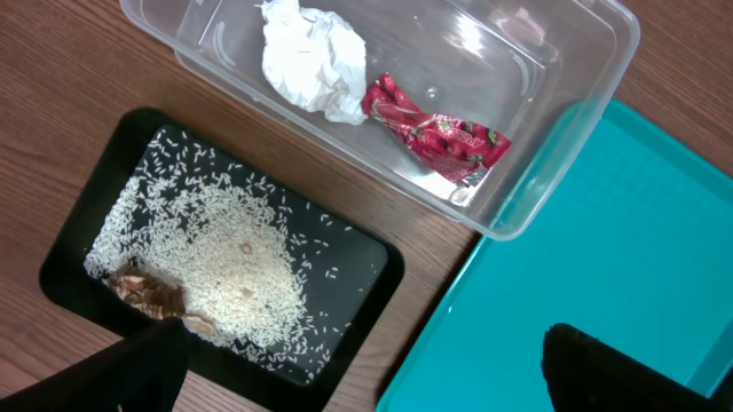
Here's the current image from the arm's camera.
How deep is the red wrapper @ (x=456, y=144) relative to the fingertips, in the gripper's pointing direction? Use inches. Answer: 9.0 in.
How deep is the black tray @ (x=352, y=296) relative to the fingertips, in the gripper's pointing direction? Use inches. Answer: 8.6 in.
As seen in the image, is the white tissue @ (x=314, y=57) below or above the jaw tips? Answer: Above.
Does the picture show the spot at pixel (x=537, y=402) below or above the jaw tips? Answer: Below.
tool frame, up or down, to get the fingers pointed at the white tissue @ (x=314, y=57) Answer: Up.
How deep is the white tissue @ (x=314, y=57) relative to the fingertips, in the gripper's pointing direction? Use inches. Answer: 10.1 in.
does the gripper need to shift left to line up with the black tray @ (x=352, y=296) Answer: Yes.
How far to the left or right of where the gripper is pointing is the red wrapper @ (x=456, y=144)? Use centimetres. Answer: Right: 7.3 cm.
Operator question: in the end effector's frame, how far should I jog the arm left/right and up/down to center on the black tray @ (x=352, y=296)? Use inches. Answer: Left: 0.6 in / down: 6.6 in.
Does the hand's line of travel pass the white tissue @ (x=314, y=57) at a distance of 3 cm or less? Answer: No.
